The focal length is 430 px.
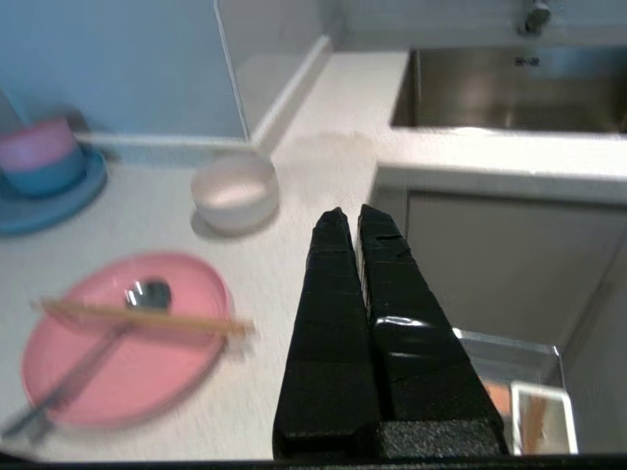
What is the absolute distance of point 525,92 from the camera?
94.6cm

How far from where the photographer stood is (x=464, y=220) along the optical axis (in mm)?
687

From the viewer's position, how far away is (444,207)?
677 mm

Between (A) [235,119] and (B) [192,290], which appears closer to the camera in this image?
(B) [192,290]

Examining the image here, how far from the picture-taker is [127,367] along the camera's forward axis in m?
0.366

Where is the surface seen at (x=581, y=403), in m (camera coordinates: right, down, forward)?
(0.415, 0.262, 0.649)

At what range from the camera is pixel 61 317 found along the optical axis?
416 millimetres

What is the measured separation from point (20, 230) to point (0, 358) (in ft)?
0.676

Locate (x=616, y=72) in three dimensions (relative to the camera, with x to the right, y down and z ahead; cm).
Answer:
(61.6, -33.2, 86.2)

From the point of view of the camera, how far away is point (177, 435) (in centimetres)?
32.8

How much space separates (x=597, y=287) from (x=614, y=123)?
0.456 meters

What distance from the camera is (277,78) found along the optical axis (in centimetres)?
70.4

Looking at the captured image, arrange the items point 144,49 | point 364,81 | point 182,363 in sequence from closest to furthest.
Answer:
point 182,363 < point 144,49 < point 364,81

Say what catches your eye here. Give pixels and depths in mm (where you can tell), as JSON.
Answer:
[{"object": "grey spoon", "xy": [91, 357], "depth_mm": 376}, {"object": "cream bowl", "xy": [236, 192]}, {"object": "pink plate", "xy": [157, 375], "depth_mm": 362}]

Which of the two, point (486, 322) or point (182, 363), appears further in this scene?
point (486, 322)

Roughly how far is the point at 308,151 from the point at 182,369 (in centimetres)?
36.3

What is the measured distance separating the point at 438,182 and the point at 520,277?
24.5 cm

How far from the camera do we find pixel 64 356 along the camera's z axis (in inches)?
14.94
